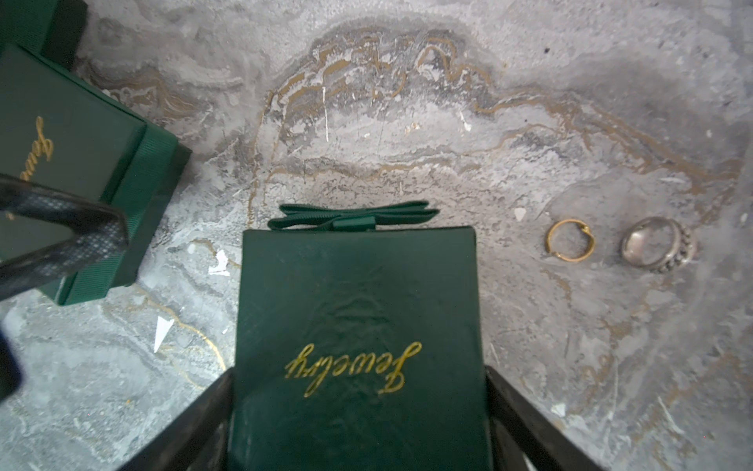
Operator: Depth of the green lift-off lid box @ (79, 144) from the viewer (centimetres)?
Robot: 11.6
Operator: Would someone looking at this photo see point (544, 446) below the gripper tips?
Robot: yes
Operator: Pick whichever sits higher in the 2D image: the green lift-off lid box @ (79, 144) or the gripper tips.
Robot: the green lift-off lid box @ (79, 144)
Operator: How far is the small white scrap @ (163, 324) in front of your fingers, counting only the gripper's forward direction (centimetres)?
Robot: 4.7
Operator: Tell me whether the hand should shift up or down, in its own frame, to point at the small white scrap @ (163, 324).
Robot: down
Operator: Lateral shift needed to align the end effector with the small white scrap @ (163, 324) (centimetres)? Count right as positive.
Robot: -11.2
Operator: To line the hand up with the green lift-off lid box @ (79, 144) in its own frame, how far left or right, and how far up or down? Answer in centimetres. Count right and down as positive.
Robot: -12.6, -6.8
